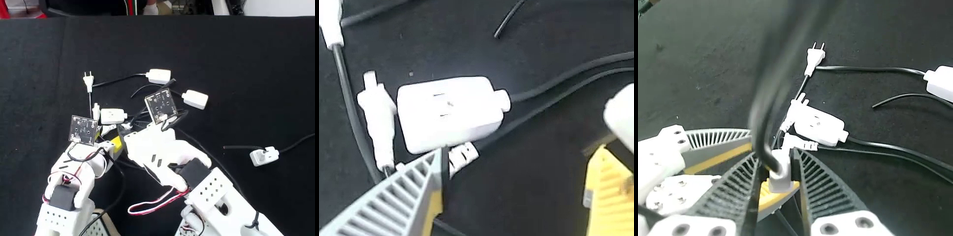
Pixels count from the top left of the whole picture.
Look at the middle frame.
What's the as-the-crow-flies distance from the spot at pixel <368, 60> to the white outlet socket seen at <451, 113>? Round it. ~7 cm
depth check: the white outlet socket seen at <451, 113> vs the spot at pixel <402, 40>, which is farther the spot at pixel <402, 40>
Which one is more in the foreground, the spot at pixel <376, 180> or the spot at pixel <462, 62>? the spot at pixel <376, 180>
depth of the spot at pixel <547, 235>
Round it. ~18 cm
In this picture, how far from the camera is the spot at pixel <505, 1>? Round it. ~25 cm
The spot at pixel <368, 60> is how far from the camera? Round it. ~22 cm
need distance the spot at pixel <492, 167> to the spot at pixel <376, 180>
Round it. ~5 cm
